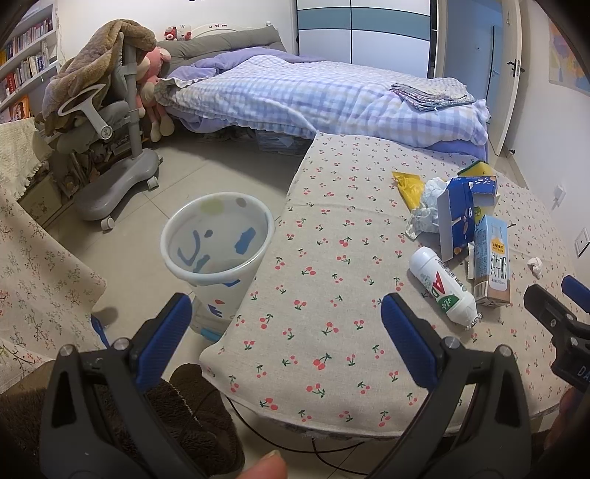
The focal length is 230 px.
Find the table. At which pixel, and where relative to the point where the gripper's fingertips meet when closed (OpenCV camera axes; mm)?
(332, 257), offset (57, -3, 144)

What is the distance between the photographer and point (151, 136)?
1.308 metres

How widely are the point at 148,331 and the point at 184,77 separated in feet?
4.855

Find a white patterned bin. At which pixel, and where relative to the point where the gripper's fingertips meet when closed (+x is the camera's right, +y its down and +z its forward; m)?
(218, 250), offset (-0.147, 0.005, 0.345)

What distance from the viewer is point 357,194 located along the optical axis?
35.9cm

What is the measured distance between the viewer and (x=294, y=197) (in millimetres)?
376

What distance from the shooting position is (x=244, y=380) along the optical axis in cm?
18.2

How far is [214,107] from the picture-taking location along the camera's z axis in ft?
3.023

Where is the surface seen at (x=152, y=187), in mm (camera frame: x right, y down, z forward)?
(-666, -221, 977)

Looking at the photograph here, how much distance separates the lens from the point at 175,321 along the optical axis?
0.278 feet

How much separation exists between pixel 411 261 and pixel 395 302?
0.173m

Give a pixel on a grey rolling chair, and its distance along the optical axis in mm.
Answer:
[133,126], 939 mm

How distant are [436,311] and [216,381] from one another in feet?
0.841

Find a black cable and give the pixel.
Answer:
(299, 451)

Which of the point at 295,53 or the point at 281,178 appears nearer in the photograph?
the point at 281,178

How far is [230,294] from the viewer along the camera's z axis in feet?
1.063

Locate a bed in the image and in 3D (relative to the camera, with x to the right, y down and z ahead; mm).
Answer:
[295, 95], at (32, -464, 672)

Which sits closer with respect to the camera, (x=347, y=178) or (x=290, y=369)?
(x=290, y=369)

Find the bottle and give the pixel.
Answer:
[443, 291]

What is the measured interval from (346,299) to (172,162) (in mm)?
1295

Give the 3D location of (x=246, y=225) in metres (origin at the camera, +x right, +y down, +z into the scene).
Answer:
(-0.077, -0.013, 0.436)

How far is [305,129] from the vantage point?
0.711m
